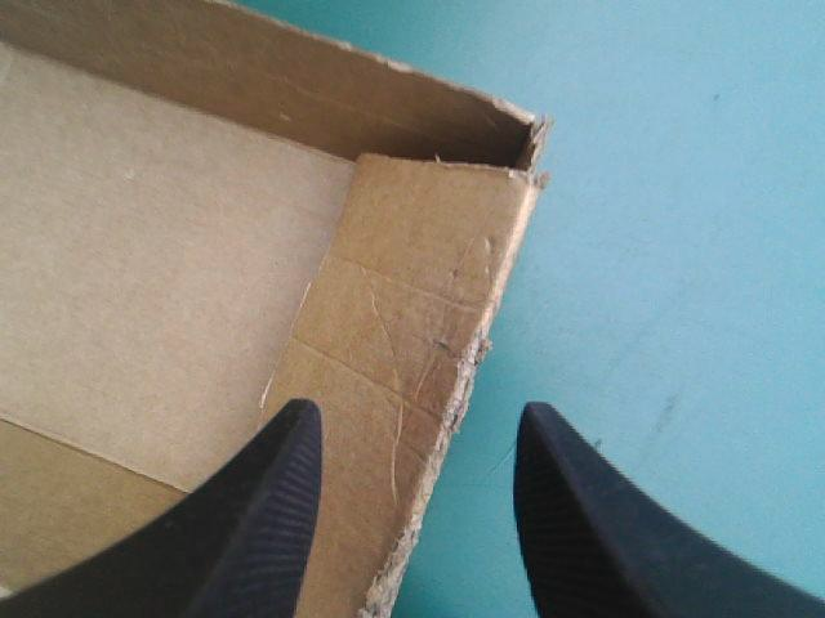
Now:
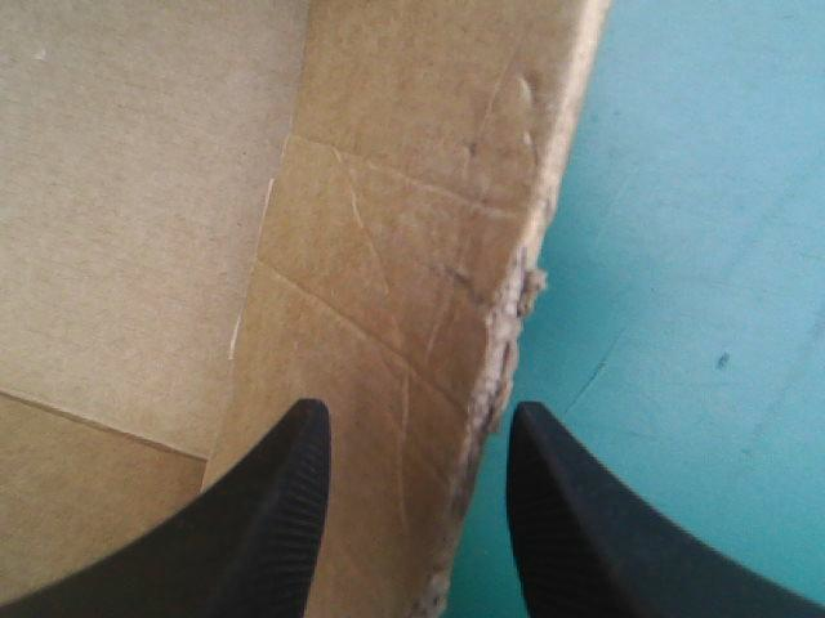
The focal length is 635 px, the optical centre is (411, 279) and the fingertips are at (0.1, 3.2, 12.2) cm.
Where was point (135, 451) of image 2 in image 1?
[151, 487]
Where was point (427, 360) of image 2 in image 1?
[417, 394]
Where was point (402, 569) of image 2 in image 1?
[390, 520]
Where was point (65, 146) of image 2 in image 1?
[136, 242]
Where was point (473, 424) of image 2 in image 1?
[445, 424]
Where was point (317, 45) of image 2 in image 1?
[355, 202]
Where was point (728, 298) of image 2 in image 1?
[603, 399]
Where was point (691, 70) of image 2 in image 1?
[585, 245]
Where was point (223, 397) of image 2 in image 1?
[231, 447]
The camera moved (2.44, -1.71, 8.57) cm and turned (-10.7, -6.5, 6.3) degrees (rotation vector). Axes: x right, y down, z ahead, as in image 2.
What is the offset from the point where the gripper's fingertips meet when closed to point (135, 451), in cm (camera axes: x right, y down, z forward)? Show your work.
Match in image 1: (151, 487)
Lens distortion: small
With the camera's turn undone = (151, 487) rotated by (10.7, 6.5, -6.3) degrees = (257, 378)
Shift in x = 257 - 135 = 122 px
Pixels from centre = 257 - 411 = -154 px
Depth = (focal length * move right - pixels from centre * move ahead) / shift = (635 * 2.44 - (-154) * 8.57) / 122 = (1549.4 - (-1319.78)) / 122 = 2869.18 / 122 = 23.5 cm
Right of the camera = (x - centre x) * depth / focal length = (135 - 411) * 23.5 / 635 = -10.2 cm
Down from the camera = (y - centre y) * depth / focal length = (451 - 279) * 23.5 / 635 = 6.4 cm
Offset = (right, down, depth) - fingertips = (-10.2, 6.4, 23.5) - (0.1, 3.2, 12.2) = (-10.3, 3.2, 11.3) cm
Between the fingers? no
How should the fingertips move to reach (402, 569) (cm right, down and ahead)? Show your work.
Match in image 1: (390, 520)
Lens distortion: small
With the camera's turn undone = (390, 520) rotated by (10.7, 6.5, -6.3) degrees = (481, 390)
Shift in y = 390 - 569 = -179 px
Pixels from centre = 390 - 279 = 111 px
Depth = (focal length * move down - pixels from centre * move ahead) / shift = (635 * (-1.71) - 111 * 8.57) / (-179) = (-1085.85 - 951.27) / (-179) = -2037.12 / (-179) = 11.4 cm
Right of the camera = (x - centre x) * depth / focal length = (402 - 411) * 11.4 / 635 = -0.2 cm
Down from the camera = (y - centre y) * depth / focal length = (569 - 279) * 11.4 / 635 = 5.2 cm
Offset = (right, down, depth) - fingertips = (-0.2, 5.2, 11.4) - (0.1, 3.2, 12.2) = (-0.3, 2.0, -0.8) cm
Between the fingers? maybe
